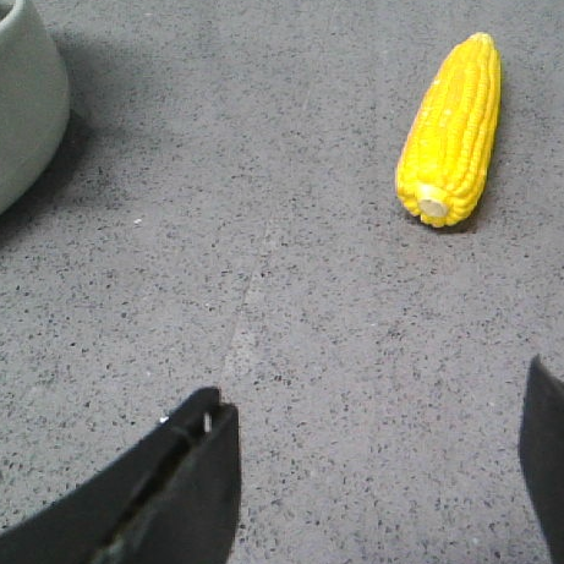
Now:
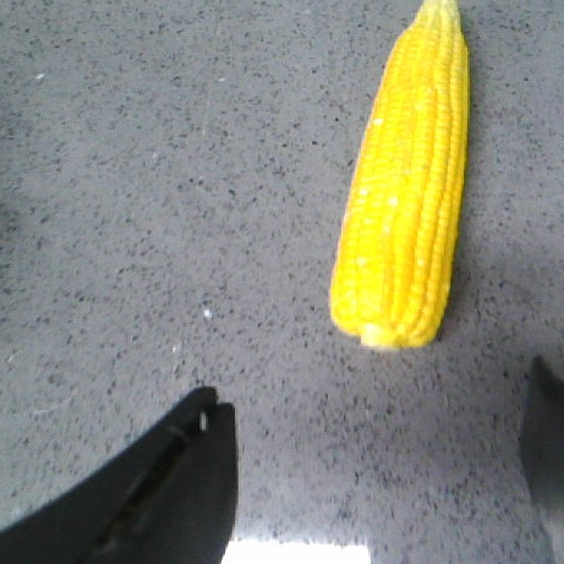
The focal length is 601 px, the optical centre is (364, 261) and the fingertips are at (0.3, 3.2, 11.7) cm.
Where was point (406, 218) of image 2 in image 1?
[456, 122]
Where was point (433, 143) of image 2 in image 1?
[477, 90]
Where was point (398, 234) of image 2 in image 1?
[450, 128]
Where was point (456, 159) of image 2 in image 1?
[492, 105]
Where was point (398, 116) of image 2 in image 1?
[451, 75]
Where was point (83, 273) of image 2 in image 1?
[204, 176]
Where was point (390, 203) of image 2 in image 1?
[445, 113]
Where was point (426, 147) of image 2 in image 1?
[472, 89]
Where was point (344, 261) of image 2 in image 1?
[409, 148]
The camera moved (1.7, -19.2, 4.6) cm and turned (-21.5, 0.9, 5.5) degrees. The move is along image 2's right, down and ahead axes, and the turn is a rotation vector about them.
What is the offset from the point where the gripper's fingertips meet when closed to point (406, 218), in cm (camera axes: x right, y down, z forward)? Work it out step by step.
Match in image 1: (456, 122)
Lens distortion: small
Without the rotation = (456, 122) rotated by (21.5, -0.9, -5.5) degrees = (434, -161)
Disparity in y = -161 - 218 = -379 px
Pixels from centre = -161 - 261 = -422 px
Depth = (focal length × move down - pixels from centre × move ahead) / disparity = (601 × (-19.2) - (-422) × 4.6) / (-379) = (-11539.2 - (-1941.2)) / (-379) = -9598 / (-379) = 25.3 cm
Right of the camera = (x - centre x) × depth / focal length = (406 - 364) × 25.3 / 601 = 1.8 cm
Down from the camera = (y - centre y) × depth / focal length = (218 - 261) × 25.3 / 601 = -1.8 cm
From the fingertips = (right, down, depth) - fingertips = (1.8, -1.8, 25.3) - (0.3, 3.2, 11.7) = (1.5, -5.0, 13.6) cm
Between the fingers? no
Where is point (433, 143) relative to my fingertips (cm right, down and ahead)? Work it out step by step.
Match in image 1: (477, 90)
Lens distortion: small
Without the rotation = (477, 90) rotated by (21.5, -0.9, -5.5) degrees = (457, -210)
Disparity in y = -210 - 143 = -353 px
Pixels from centre = -210 - 261 = -471 px
Depth = (focal length × move down - pixels from centre × move ahead) / disparity = (601 × (-19.2) - (-471) × 4.6) / (-353) = (-11539.2 - (-2166.6)) / (-353) = -9372.6 / (-353) = 26.6 cm
Right of the camera = (x - centre x) × depth / focal length = (433 - 364) × 26.6 / 601 = 3.1 cm
Down from the camera = (y - centre y) × depth / focal length = (143 - 261) × 26.6 / 601 = -5.2 cm
From the fingertips = (right, down, depth) - fingertips = (3.1, -5.2, 26.6) - (0.3, 3.2, 11.7) = (2.8, -8.4, 14.9) cm
Between the fingers? no
